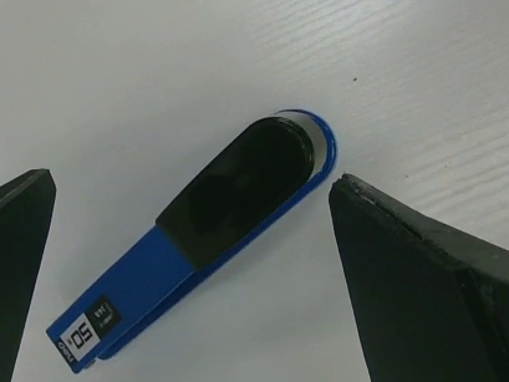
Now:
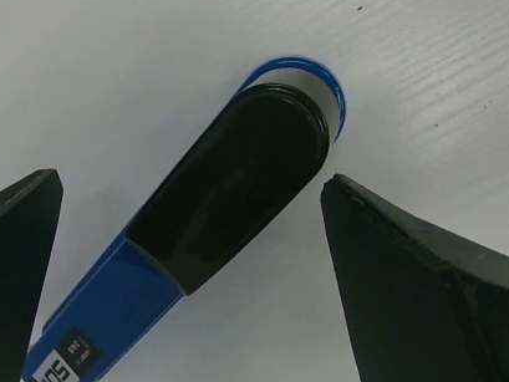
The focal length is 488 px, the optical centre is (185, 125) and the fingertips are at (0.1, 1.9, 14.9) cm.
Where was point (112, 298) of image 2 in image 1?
[138, 271]
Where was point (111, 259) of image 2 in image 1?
[140, 240]
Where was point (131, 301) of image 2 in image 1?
[152, 276]
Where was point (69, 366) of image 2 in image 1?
[92, 328]
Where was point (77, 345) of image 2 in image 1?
[103, 310]
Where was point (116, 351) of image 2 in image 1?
[134, 317]
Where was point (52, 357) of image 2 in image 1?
[80, 320]
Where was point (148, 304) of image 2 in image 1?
[166, 279]
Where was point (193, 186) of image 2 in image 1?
[213, 187]
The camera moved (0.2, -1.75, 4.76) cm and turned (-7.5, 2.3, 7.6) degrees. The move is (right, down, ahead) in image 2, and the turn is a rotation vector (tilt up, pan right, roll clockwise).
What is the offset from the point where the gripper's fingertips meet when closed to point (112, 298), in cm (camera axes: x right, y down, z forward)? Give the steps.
Match in image 1: (138, 271)
Lens distortion: small
Without the rotation = (138, 271) rotated by (7.5, -2.3, -7.6) degrees = (135, 210)
Shift in y = 210 - 298 = -88 px
Pixels from centre = 210 - 125 = 85 px
Depth = (focal length * move down - pixels from centre * move ahead) / shift = (488 * (-1.75) - 85 * 4.76) / (-88) = (-854 - 404.6) / (-88) = -1258.6 / (-88) = 14.3 cm
Right of the camera = (x - centre x) * depth / focal length = (112 - 185) * 14.3 / 488 = -2.1 cm
Down from the camera = (y - centre y) * depth / focal length = (298 - 125) * 14.3 / 488 = 5.1 cm
Offset = (right, down, depth) - fingertips = (-2.1, 5.1, 14.3) - (0.1, 1.9, 14.9) = (-2.2, 3.2, -0.6) cm
Between the fingers? maybe
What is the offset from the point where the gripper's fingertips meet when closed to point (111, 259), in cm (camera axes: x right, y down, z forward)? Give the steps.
Match in image 1: (140, 240)
Lens distortion: small
Without the rotation = (140, 240) rotated by (7.5, -2.3, -7.6) degrees = (133, 181)
Shift in y = 181 - 259 = -78 px
Pixels from centre = 181 - 125 = 56 px
Depth = (focal length * move down - pixels from centre * move ahead) / shift = (488 * (-1.75) - 56 * 4.76) / (-78) = (-854 - 266.56) / (-78) = -1120.56 / (-78) = 14.4 cm
Right of the camera = (x - centre x) * depth / focal length = (111 - 185) * 14.4 / 488 = -2.2 cm
Down from the camera = (y - centre y) * depth / focal length = (259 - 125) * 14.4 / 488 = 4.0 cm
Offset = (right, down, depth) - fingertips = (-2.2, 4.0, 14.4) - (0.1, 1.9, 14.9) = (-2.3, 2.1, -0.5) cm
Between the fingers? maybe
